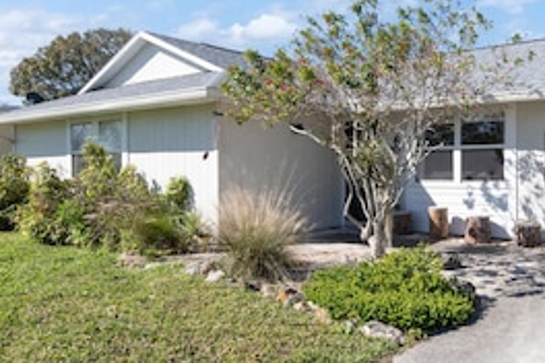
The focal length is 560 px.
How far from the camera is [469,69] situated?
25.9ft

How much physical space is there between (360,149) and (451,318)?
3.31 metres

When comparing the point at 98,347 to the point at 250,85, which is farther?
the point at 250,85

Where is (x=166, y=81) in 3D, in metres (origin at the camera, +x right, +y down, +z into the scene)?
(-2.27, -2.30, 13.49)

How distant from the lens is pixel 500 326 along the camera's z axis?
515 cm

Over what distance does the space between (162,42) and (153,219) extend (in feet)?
18.5

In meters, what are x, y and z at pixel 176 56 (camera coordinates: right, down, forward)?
(-2.04, -2.86, 13.41)

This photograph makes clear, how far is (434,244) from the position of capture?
9.78m

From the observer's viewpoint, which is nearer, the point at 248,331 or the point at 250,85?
the point at 248,331

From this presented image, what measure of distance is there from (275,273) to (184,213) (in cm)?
346

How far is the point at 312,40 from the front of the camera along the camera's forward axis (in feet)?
25.9

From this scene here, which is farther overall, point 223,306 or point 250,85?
point 250,85

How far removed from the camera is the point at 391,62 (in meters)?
7.45

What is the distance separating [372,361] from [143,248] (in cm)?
561

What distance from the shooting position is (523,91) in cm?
870

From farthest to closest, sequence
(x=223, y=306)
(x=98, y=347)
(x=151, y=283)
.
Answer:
1. (x=151, y=283)
2. (x=223, y=306)
3. (x=98, y=347)

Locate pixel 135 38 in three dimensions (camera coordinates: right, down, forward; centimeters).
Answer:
(-314, -348, 1439)

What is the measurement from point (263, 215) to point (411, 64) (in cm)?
291

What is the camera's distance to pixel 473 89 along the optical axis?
8241 millimetres

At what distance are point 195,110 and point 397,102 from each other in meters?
4.31

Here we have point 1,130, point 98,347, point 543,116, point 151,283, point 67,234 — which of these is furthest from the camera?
point 1,130

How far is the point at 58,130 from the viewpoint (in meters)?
14.8

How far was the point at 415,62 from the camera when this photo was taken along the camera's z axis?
750 cm
